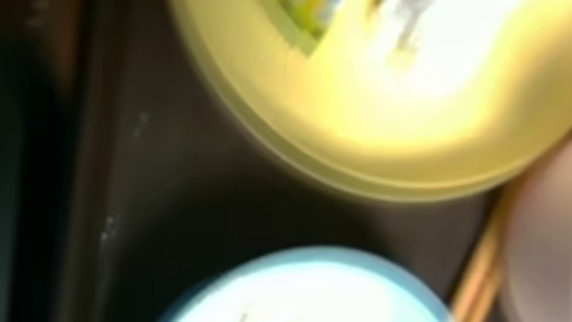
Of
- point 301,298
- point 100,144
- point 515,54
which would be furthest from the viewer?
point 515,54

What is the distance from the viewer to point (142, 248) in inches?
9.52

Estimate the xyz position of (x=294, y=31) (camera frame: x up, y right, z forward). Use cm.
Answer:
(4.4, 0.1, 26.4)

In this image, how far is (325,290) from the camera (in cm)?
26.4

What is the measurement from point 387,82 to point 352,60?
1.6 cm

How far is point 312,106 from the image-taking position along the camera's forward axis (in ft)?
0.873

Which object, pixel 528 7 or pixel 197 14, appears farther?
pixel 528 7

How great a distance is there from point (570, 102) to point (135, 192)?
0.536ft

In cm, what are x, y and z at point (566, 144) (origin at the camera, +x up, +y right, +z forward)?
(0.5, 9.8, 29.0)

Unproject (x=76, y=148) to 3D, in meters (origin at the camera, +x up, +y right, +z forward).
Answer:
(0.005, -0.069, 0.232)

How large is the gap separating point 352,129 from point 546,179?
75mm

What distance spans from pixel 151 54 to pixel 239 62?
30 millimetres

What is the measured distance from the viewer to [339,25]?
271 millimetres

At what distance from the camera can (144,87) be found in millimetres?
243

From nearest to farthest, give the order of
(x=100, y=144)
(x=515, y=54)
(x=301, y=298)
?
(x=100, y=144) < (x=301, y=298) < (x=515, y=54)

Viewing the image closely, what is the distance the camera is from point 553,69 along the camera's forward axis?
0.988 feet

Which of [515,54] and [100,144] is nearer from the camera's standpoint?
[100,144]

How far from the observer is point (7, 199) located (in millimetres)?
222

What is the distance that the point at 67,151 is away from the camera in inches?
9.07

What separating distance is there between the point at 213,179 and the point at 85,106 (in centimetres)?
5.1

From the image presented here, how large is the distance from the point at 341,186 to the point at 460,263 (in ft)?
0.223

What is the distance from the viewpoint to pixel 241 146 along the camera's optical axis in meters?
0.258

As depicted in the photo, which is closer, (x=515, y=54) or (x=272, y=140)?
(x=272, y=140)
